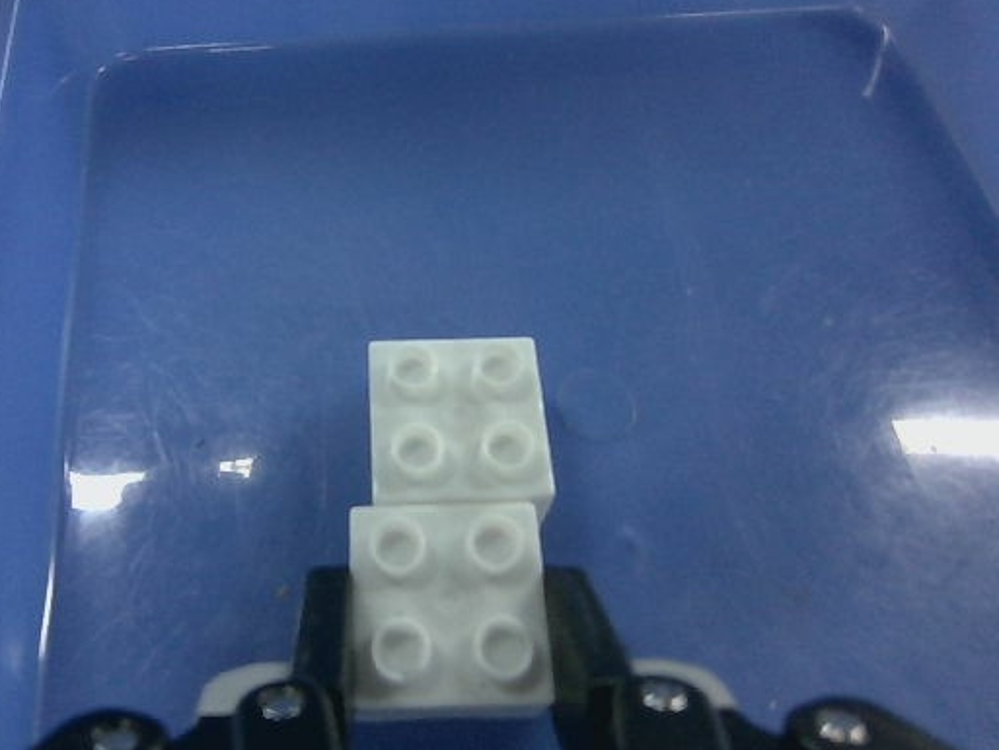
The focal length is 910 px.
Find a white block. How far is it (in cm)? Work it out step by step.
Position in the image: (460, 435)
Edge pixels: (372, 432), (543, 428)
Size in the image = √((543 − 372)² + (432 − 428)²) = 171 px
Actual size ≈ 3.1 cm
Depth = focal length × actual size ÷ size in the image = 910 × 3.1 ÷ 171 = 16.5 cm
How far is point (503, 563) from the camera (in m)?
0.147
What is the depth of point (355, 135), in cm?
23.0
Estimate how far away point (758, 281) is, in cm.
20.7
